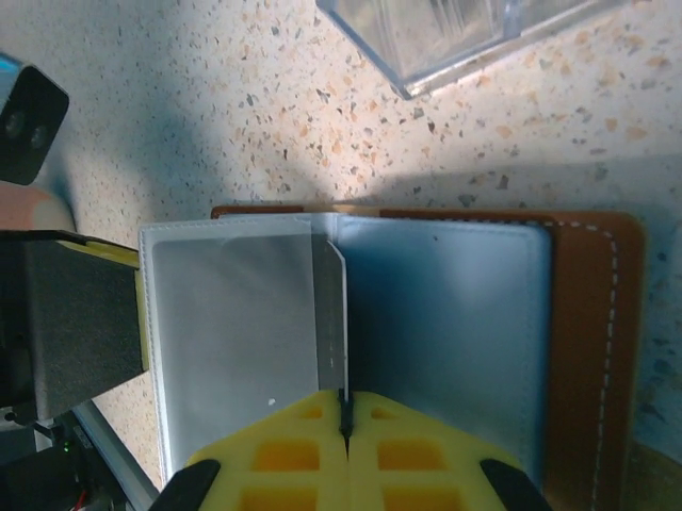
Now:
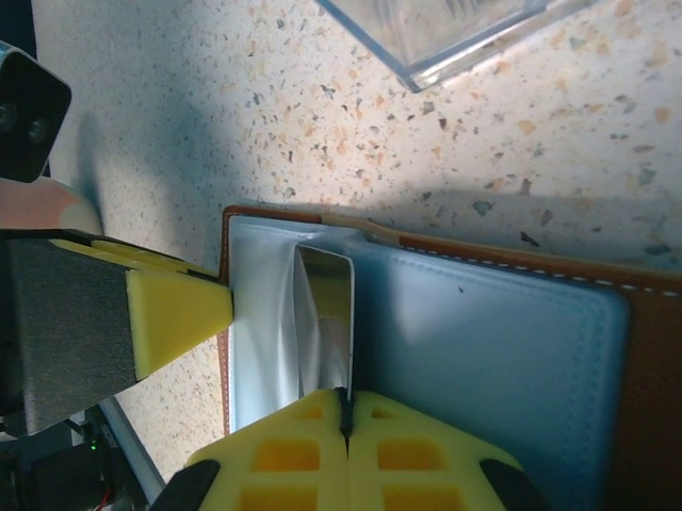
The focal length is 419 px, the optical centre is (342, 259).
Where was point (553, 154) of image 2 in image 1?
[526, 155]
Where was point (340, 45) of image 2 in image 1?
[335, 54]
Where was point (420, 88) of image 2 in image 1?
[411, 96]
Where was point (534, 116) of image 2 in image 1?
[510, 123]
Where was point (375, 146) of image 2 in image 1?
[369, 146]
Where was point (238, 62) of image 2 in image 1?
[230, 64]
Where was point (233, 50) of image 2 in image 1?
[225, 53]
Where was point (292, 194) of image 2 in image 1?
[287, 189]
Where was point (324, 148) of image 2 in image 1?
[319, 147]
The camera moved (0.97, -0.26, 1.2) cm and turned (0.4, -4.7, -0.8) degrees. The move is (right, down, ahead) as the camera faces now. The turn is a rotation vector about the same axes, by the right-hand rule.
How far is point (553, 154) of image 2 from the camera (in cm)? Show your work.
Match in image 1: (526, 155)
Lens distortion: small
Corrected for the turn = (526, 155) rotated by (-0.4, 4.7, 0.8) degrees = (570, 157)
Shift in x = 570 - 553 = 17 px
Pixels from centre = 570 - 342 = 228 px
Depth = (focal length · move right - pixels from centre · move ahead) / shift = (419 · 0.97 - 228 · 1.2) / 17 = (406.43 - 273.6) / 17 = 132.83 / 17 = 7.8 cm
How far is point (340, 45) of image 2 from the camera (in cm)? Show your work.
Match in image 1: (335, 54)
Lens distortion: small
Corrected for the turn = (335, 54) rotated by (-0.4, 4.7, 0.8) degrees = (372, 57)
Shift in x = 372 - 340 = 32 px
Pixels from centre = 372 - 342 = 30 px
Depth = (focal length · move right - pixels from centre · move ahead) / shift = (419 · 0.97 - 30 · 1.2) / 32 = (406.43 - 36) / 32 = 370.43 / 32 = 11.6 cm
